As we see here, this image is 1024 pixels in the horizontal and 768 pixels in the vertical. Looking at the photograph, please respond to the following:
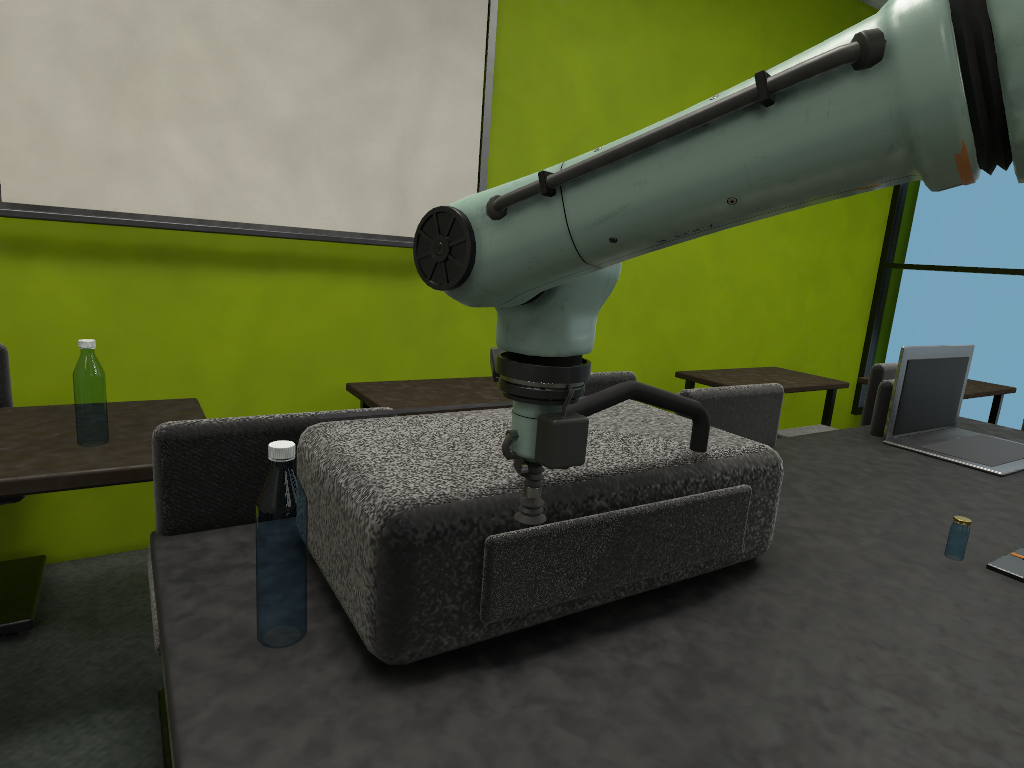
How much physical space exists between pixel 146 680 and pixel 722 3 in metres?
4.229

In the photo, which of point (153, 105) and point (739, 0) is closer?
point (153, 105)

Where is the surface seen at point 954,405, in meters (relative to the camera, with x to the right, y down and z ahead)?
(1.748, 0.085, 2.446)

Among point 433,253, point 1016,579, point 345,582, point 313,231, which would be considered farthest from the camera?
point 313,231

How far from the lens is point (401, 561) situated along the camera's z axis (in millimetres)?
784

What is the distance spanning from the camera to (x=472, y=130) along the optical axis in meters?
2.902

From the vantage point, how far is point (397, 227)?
281.0 cm

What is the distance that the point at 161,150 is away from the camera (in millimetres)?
2280

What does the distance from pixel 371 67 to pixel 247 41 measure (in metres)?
0.487

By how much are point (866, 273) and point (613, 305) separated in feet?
8.657

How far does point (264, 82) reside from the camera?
241.0 centimetres

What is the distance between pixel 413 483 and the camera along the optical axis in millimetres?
868

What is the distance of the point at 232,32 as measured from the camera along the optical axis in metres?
2.320

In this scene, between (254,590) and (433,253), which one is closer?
(433,253)

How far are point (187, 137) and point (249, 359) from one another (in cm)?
88.2

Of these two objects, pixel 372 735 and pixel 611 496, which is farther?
pixel 611 496

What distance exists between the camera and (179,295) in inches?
96.21

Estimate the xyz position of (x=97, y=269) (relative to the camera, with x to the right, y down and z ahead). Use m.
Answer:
(-1.531, -0.423, 2.286)

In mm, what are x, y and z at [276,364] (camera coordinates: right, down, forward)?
(-1025, -85, 2694)

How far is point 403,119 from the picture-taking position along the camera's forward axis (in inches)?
107.18

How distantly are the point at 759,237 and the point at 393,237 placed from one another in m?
2.620

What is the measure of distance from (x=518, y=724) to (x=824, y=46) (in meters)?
0.766

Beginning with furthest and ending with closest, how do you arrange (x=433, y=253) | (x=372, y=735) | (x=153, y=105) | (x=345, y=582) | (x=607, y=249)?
(x=153, y=105)
(x=345, y=582)
(x=372, y=735)
(x=433, y=253)
(x=607, y=249)
